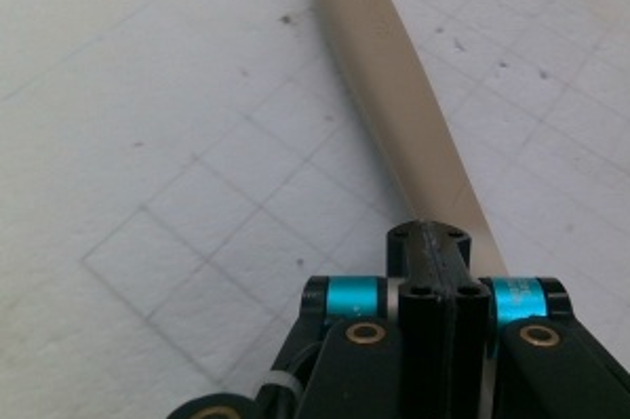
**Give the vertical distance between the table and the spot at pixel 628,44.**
0.0 inches

